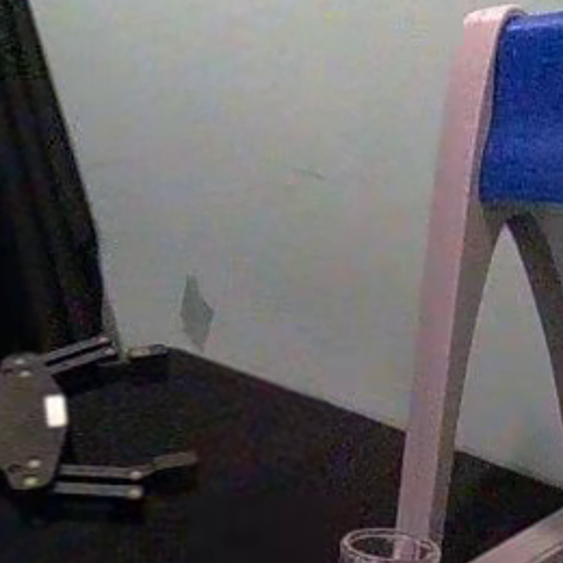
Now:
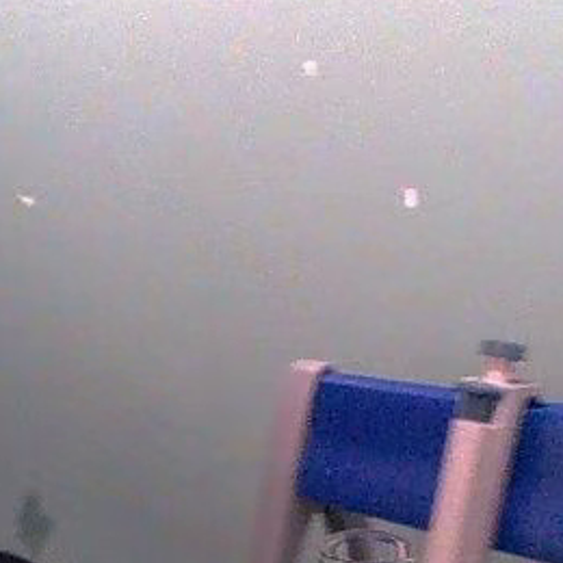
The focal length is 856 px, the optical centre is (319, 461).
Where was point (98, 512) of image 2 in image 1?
[257, 289]
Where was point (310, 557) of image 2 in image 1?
[498, 310]
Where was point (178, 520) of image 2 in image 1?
[343, 287]
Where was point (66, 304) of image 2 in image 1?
[201, 46]
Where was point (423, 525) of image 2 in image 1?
out of view
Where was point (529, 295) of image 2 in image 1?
out of view
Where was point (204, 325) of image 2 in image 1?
[358, 35]
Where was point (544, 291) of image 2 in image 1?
out of view
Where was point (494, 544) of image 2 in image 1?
out of view
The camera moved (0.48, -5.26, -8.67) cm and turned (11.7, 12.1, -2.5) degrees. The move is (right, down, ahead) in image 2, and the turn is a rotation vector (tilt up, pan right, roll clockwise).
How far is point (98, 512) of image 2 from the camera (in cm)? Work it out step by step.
In image 1: (257, 289)
Lens distortion: small
Corrected for the turn = (257, 289) rotated by (-11.7, -12.1, 2.5) degrees = (76, 457)
Shift in y = 457 - 512 = -55 px
Pixels from centre = 457 - 461 = -4 px
Depth = (focal length · move down - pixels from centre · move ahead) / shift = (856 · (-5.26) - (-4) · (-8.67)) / (-55) = (-4502.56 - 34.68) / (-55) = -4537.24 / (-55) = 82.5 cm
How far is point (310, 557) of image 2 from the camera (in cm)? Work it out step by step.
In image 1: (498, 310)
Lens distortion: small
Corrected for the turn = (498, 310) rotated by (-11.7, -12.1, 2.5) degrees = (315, 492)
Shift in y = 492 - 557 = -65 px
Pixels from centre = 492 - 461 = 31 px
Depth = (focal length · move down - pixels from centre · move ahead) / shift = (856 · (-5.26) - 31 · (-8.67)) / (-65) = (-4502.56 - (-268.77)) / (-65) = -4233.79 / (-65) = 65.1 cm
